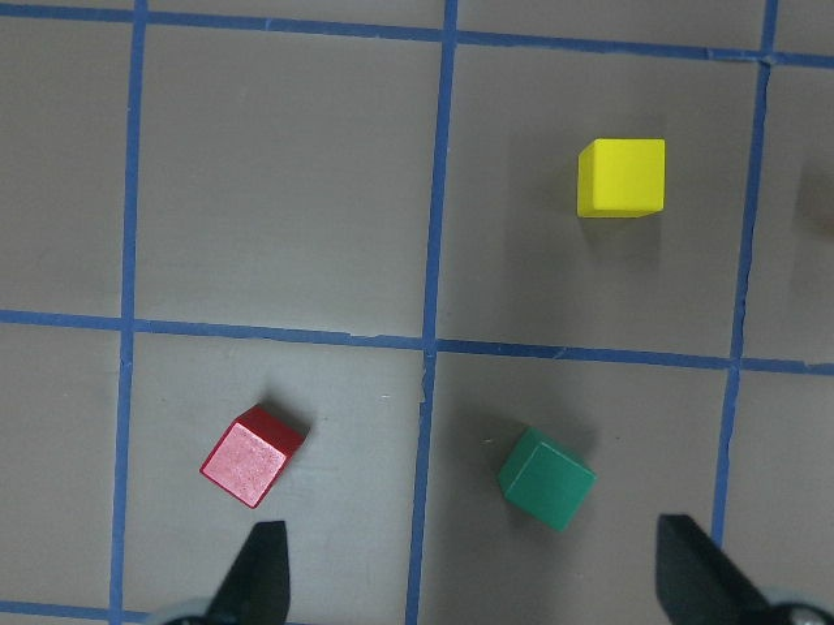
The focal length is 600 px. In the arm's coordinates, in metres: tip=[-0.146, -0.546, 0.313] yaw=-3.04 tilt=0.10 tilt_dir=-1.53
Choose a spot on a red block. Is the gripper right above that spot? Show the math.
Red block: at (256, 448)
Where the gripper would land: (437, 384)
Error right in the image ≈ -0.130 m
Error up in the image ≈ -0.037 m
Image right, in the arm's axes = (cos(yaw), sin(yaw)) = (cos(-3.04), sin(-3.04)) = (-0.995, -0.101)
Image up, in the arm's axes = (-sin(yaw), cos(yaw)) = (0.101, -0.995)
Move = error right · image right + error up · image up = -0.130 · (-0.995, -0.101) + (-0.037) · (0.101, -0.995) = (0.126, 0.050) m
Target = tip + move = (-0.146, -0.546) + (0.126, 0.050) = (-0.020, -0.496) m
Distance to move = √(0.126² + 0.050²) = 0.136 m
Lined up (within 0.02 m)? 0.136 ≥ 0.02, so no
